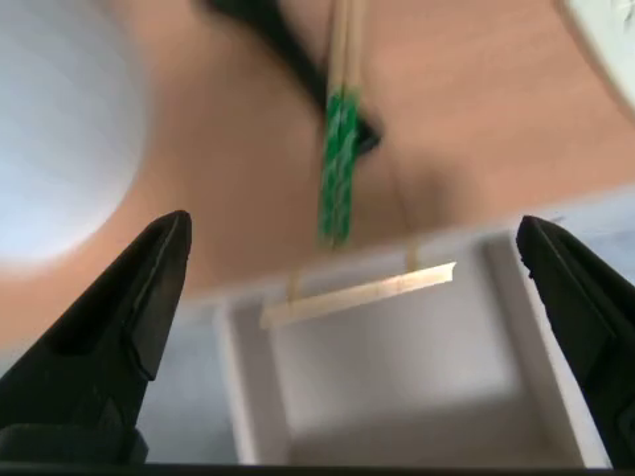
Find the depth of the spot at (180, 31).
approximately 250 millimetres

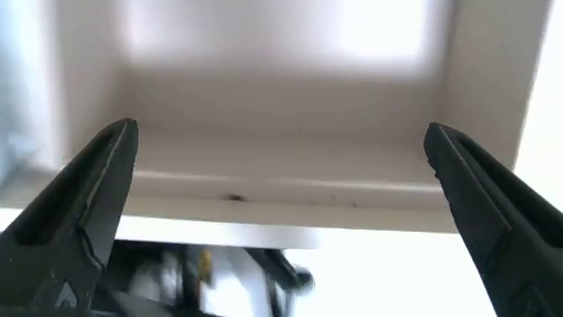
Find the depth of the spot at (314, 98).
approximately 400 millimetres

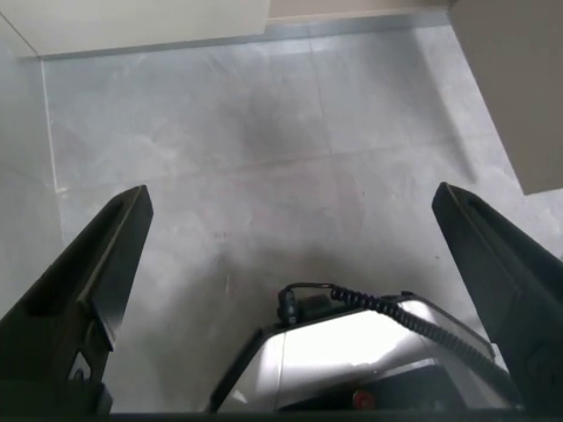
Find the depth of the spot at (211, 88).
approximately 799 millimetres

